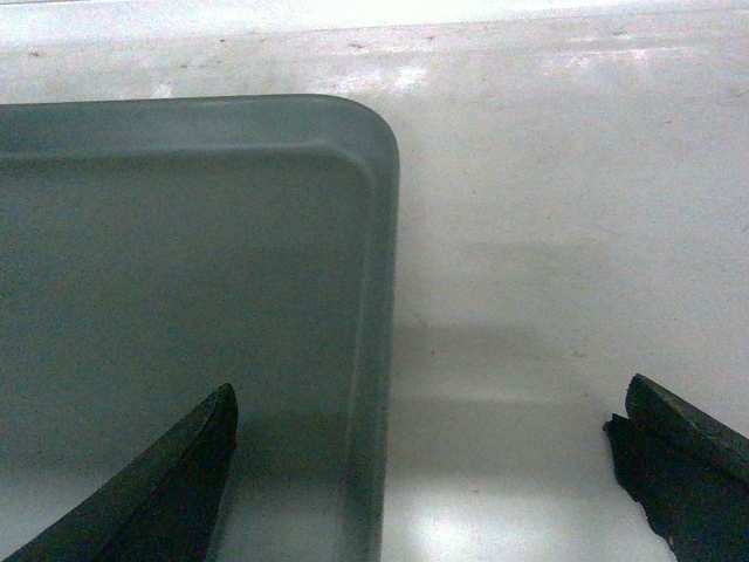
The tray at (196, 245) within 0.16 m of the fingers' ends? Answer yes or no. Yes
